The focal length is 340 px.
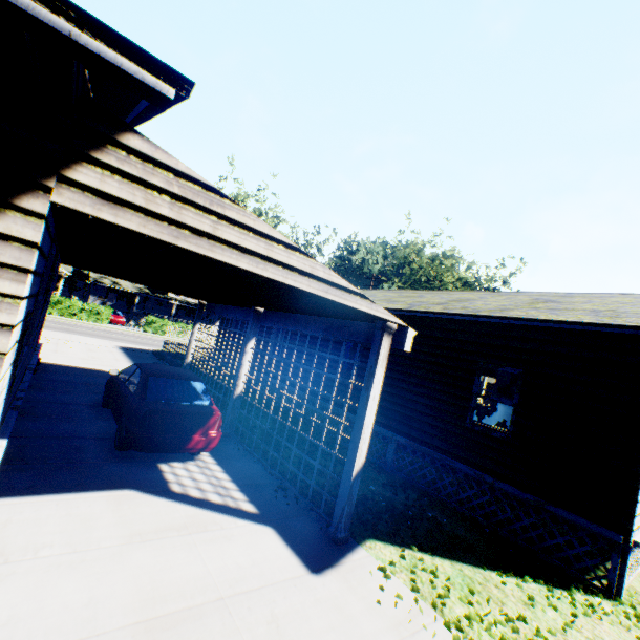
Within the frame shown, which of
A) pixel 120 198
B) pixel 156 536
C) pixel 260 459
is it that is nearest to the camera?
pixel 120 198

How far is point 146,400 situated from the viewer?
6.76 meters

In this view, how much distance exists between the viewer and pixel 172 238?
3.36m

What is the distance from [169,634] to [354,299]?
167 inches

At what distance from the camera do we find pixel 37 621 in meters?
3.00

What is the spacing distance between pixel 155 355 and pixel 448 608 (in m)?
21.0

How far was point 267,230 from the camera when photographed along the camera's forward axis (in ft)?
13.1

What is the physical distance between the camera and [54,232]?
4.07m

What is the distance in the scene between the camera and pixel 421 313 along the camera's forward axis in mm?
8450

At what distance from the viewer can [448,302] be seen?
9.98 metres

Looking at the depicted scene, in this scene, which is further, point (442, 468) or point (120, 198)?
point (442, 468)

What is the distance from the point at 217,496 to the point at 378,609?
3153 mm

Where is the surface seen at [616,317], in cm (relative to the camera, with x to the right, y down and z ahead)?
(531, -4, 608)

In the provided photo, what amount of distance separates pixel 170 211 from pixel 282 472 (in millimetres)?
6390

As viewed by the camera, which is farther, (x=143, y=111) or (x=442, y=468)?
(x=442, y=468)

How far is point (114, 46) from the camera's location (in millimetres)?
1928

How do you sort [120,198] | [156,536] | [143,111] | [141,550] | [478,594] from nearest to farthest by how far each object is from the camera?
[143,111]
[120,198]
[141,550]
[156,536]
[478,594]

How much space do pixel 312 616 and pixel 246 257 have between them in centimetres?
420

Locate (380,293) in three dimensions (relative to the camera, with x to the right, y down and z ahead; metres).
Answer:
(2.83, -1.24, 15.80)

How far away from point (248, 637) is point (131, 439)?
422cm

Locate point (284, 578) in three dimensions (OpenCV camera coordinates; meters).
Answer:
(-0.46, 3.37, 4.30)

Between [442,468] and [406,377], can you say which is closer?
[442,468]

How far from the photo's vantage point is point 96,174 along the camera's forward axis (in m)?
2.94
